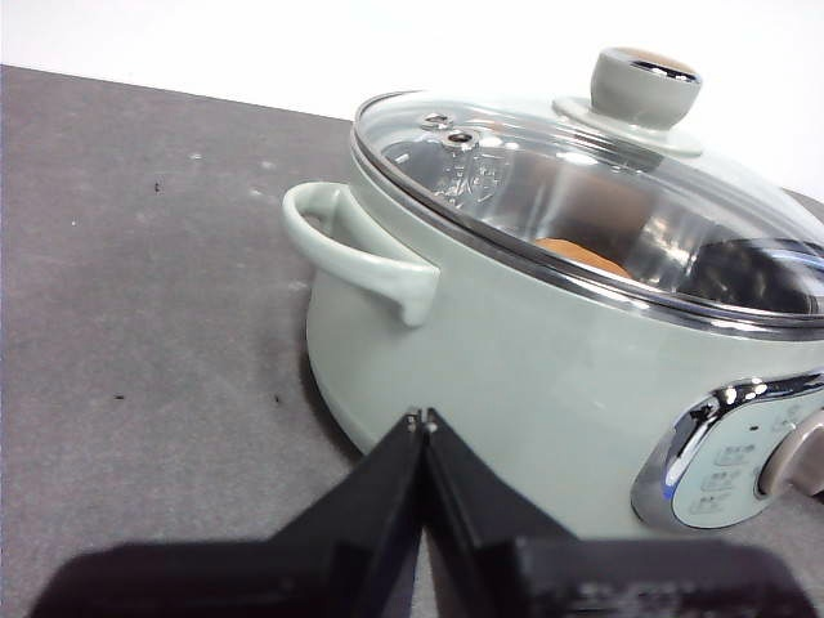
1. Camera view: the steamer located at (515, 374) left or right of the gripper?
right
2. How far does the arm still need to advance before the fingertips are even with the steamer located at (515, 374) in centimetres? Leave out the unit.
6.6
